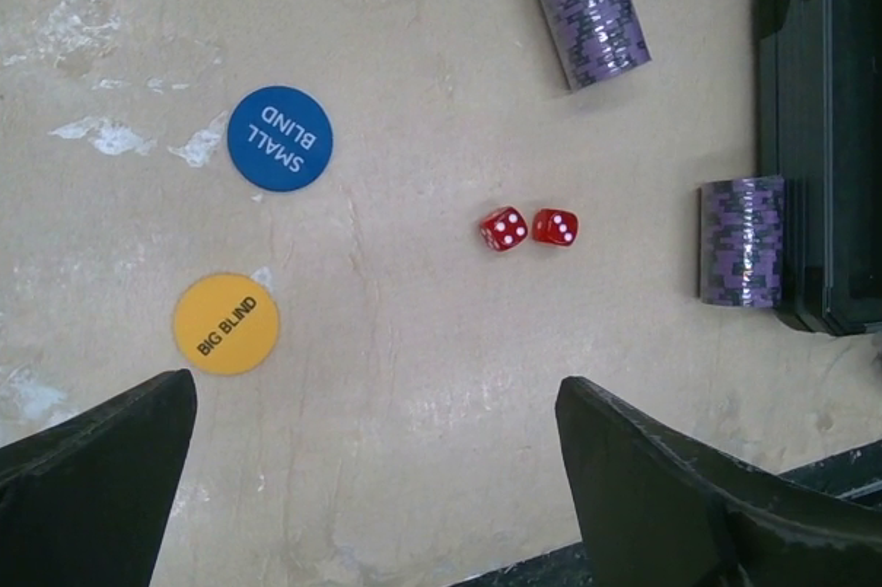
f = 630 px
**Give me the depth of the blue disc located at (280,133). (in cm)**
Looks like 29.4 cm.

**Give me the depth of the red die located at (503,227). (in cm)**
Looks like 31.1 cm.

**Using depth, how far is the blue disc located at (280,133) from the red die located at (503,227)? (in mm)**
116 mm or so.

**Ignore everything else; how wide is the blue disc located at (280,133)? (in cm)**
I'd estimate 4.8 cm.

